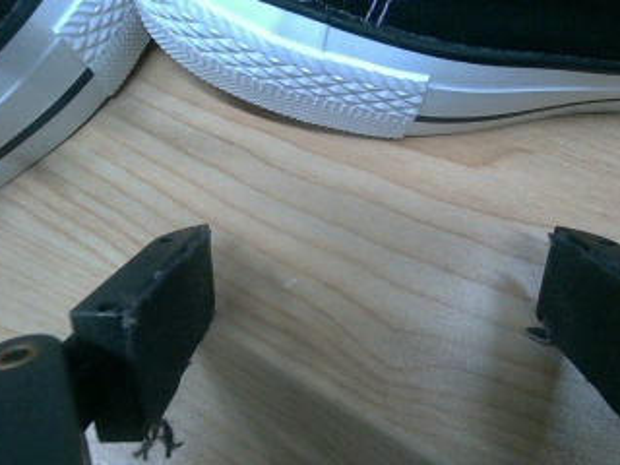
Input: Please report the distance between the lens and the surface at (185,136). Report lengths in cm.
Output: 13.1 cm.
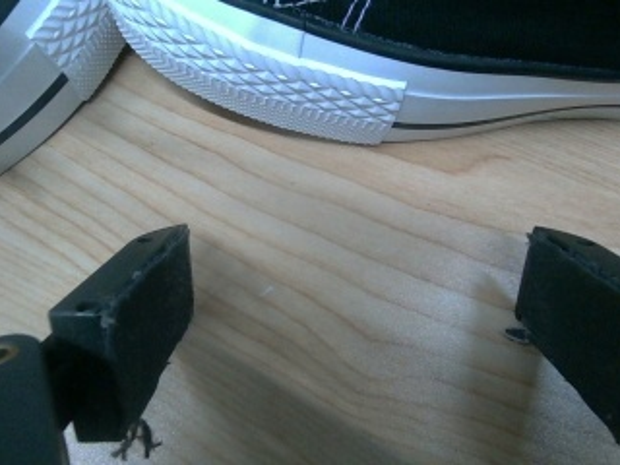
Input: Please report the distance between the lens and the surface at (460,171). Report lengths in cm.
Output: 12.1 cm.
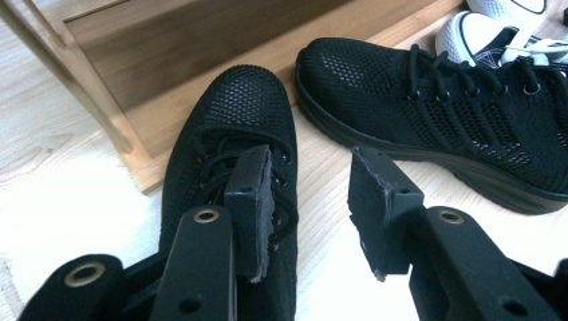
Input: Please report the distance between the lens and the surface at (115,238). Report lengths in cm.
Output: 22.1 cm.
